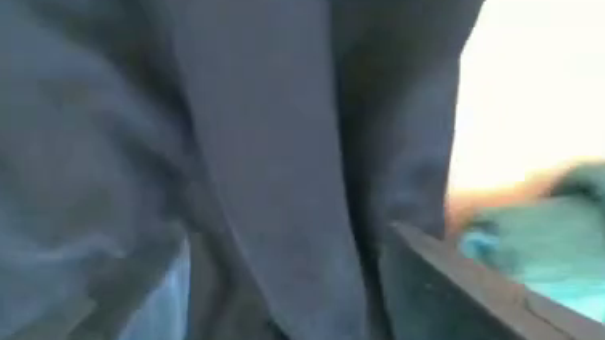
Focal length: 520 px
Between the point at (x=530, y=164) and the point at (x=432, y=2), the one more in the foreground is the point at (x=432, y=2).
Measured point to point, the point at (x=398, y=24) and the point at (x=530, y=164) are 7.7 cm apart.
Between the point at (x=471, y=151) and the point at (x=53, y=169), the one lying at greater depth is the point at (x=471, y=151).
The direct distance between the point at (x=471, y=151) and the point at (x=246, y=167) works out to 8.8 cm.
